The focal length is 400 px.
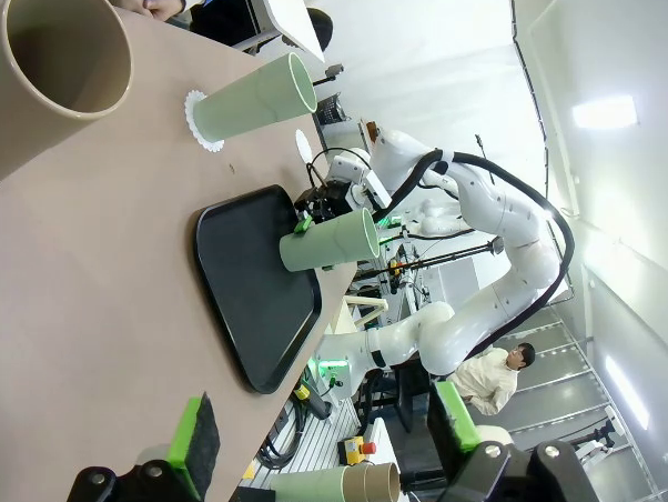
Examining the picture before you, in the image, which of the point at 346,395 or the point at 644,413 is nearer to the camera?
the point at 346,395

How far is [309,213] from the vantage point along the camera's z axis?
0.746m

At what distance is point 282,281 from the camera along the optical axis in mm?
664

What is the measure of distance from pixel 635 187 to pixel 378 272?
6.690 feet

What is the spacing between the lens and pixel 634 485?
2.295 m

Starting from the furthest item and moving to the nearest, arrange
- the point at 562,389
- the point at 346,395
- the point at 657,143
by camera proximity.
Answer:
1. the point at 562,389
2. the point at 657,143
3. the point at 346,395

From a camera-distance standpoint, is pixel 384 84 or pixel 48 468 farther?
pixel 384 84

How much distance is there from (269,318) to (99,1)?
492 millimetres

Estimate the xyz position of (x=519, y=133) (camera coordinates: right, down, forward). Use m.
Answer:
(1.505, -0.950, 2.930)

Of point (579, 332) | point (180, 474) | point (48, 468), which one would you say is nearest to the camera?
point (180, 474)

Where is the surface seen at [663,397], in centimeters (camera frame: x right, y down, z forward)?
(261.5, 114.0, 225.3)

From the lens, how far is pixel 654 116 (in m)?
1.856

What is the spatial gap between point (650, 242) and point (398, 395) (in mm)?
2316

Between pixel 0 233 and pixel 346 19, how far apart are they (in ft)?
9.822

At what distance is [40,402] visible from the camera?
22.2 centimetres

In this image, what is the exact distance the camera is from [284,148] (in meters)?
0.830

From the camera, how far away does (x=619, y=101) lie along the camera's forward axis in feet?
7.163

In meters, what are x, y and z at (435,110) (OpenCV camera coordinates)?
(0.784, -1.084, 2.915)

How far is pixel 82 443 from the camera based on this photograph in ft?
0.803

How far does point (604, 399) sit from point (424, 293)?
2.214m

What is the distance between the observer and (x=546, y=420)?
121.34 inches

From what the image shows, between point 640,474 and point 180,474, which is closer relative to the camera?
point 180,474

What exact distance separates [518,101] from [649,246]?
1514 mm
